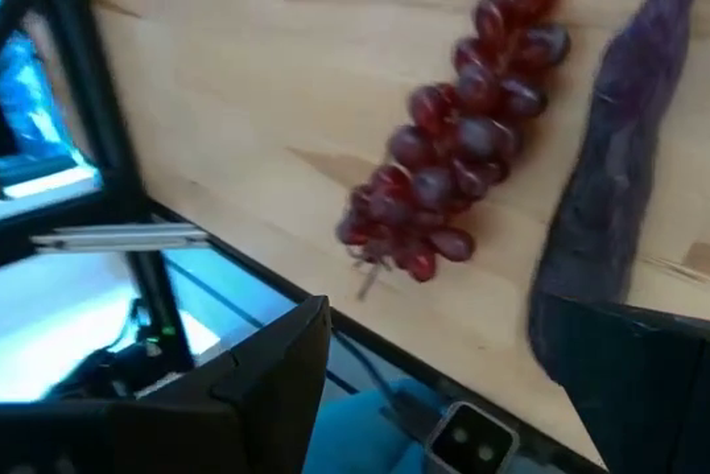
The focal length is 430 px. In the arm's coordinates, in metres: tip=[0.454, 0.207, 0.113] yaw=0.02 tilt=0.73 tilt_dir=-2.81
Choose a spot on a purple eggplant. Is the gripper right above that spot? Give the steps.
Purple eggplant: at (593, 231)
Spot straight below the gripper: (564, 201)
Error right in the image ≈ 0.013 m
Error up in the image ≈ -0.008 m
Image right, in the arm's axes = (cos(yaw), sin(yaw)) = (cos(0.02), sin(0.02)) = (1.000, 0.020)
Image up, in the arm's axes = (-sin(yaw), cos(yaw)) = (-0.020, 1.000)
Move = error right * image right + error up * image up = 0.013 * (1.000, 0.020) + (-0.008) * (-0.020, 1.000) = (0.013, -0.008) m
Goal = tip + move = (0.454, 0.207) + (0.013, -0.008) = (0.467, 0.199) m
Length of the move = sqrt(0.013^2 + (-0.008)^2) = 0.015 m
Lined up (within 0.02 m)? 0.015 < 0.02, so yes
